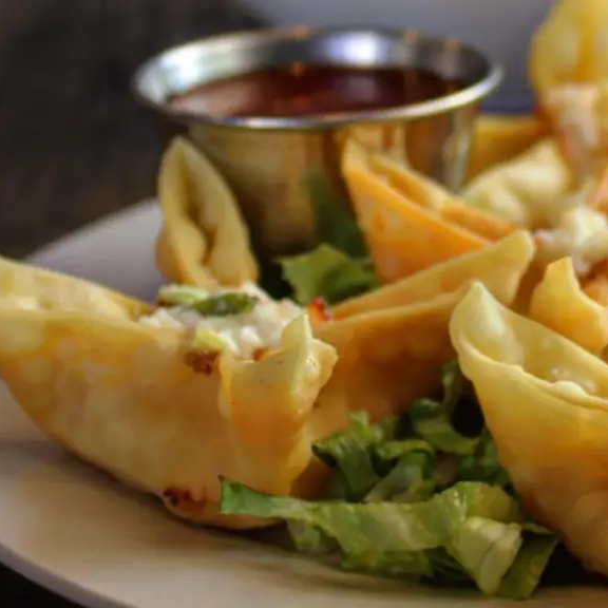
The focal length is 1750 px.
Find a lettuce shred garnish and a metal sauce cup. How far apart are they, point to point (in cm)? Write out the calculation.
Lettuce shred garnish: pixel (415, 502), depth ≈ 24.5 cm
Metal sauce cup: pixel (314, 144), depth ≈ 30.5 cm
Gap across the image ≈ 5.9 cm
Depth gap = 30.5 - 24.5 = 6.0 cm
Straight-line distance = sqrt(gap across the image^2 + depth gap^2) = sqrt(5.9^2 + 6.0^2) = 8.4 cm
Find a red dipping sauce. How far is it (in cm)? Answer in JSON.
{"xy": [312, 92], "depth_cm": 33.3}
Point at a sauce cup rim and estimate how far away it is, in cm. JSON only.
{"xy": [322, 119], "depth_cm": 30.3}
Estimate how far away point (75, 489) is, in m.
0.251
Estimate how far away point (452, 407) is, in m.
0.264
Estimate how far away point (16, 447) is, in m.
0.259
